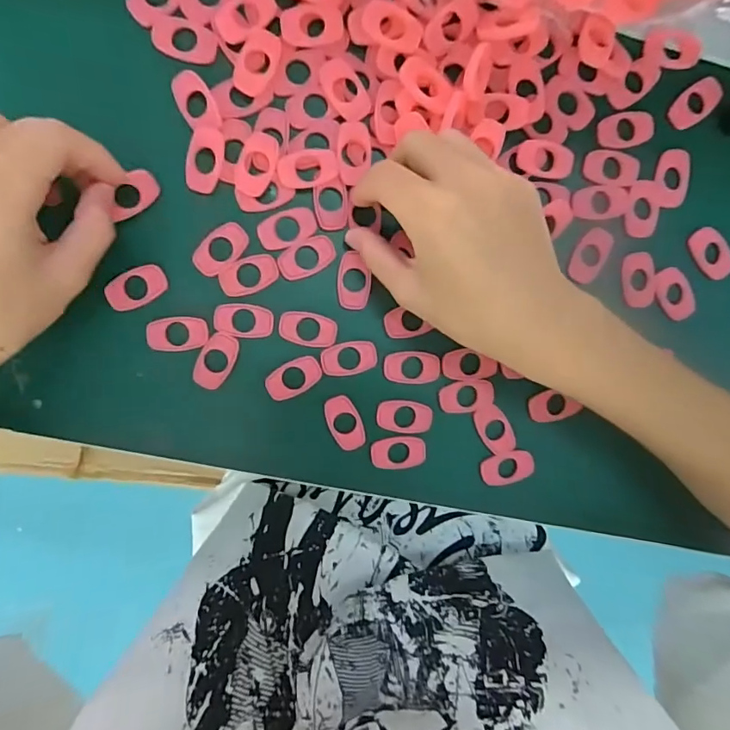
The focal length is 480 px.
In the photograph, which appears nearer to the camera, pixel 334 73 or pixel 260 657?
pixel 334 73

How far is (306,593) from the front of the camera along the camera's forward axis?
1.199 ft

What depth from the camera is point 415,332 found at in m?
0.279

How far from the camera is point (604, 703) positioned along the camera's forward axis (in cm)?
25.9

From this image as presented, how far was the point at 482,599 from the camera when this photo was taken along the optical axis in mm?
342

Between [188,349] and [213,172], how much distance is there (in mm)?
97

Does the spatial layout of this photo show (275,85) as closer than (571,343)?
No

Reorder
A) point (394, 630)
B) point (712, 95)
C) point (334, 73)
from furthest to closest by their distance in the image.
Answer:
point (394, 630) → point (712, 95) → point (334, 73)

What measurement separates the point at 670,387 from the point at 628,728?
0.573 ft

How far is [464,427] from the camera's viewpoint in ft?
0.965

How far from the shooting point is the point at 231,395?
0.276m

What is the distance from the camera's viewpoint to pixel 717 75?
28.1 centimetres

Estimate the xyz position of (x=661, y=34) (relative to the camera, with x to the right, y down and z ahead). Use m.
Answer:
(0.171, -0.191, 0.277)

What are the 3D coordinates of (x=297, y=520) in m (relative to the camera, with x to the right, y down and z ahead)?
(-0.054, 0.124, 0.384)

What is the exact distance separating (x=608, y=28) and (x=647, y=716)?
366 mm

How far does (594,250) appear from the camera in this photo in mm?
287

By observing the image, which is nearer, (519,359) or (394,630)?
(519,359)

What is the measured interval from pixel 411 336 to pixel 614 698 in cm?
22.5

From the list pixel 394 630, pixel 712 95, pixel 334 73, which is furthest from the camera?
pixel 394 630

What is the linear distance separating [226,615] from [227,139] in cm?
28.4

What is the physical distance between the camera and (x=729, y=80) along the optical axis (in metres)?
0.280

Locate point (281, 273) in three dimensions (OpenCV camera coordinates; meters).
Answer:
(-0.047, -0.051, 0.270)

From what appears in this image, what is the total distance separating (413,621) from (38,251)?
1.045ft
